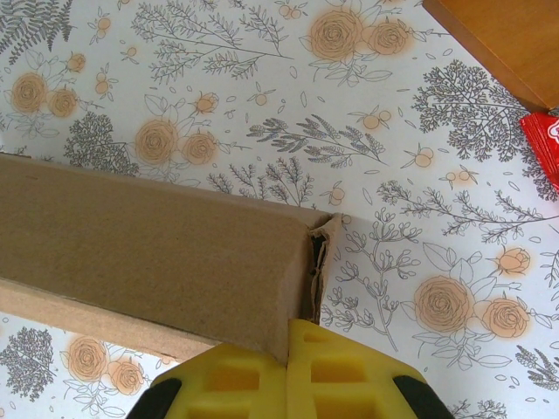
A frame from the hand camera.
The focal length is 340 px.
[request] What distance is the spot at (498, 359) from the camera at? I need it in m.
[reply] 0.230
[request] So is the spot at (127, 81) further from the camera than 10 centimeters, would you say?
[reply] Yes
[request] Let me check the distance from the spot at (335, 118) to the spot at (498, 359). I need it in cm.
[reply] 20.6
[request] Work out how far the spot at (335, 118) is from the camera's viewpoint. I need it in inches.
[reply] 10.4
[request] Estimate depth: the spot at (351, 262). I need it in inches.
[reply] 10.0
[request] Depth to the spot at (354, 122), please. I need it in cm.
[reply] 26.1
